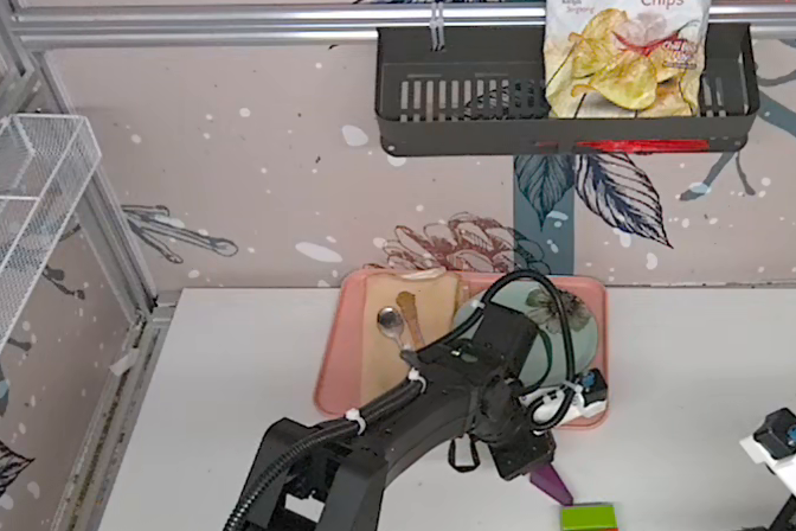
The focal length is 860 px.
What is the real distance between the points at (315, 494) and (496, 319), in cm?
29.7
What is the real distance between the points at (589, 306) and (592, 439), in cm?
21.6
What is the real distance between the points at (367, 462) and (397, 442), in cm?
5.6
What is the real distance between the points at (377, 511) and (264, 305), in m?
0.695
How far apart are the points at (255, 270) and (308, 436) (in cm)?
68.8
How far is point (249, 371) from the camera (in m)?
1.155
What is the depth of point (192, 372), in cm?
114.5
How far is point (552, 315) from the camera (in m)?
1.188
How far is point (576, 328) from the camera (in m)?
1.164
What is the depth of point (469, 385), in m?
0.758
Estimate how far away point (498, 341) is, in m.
0.857
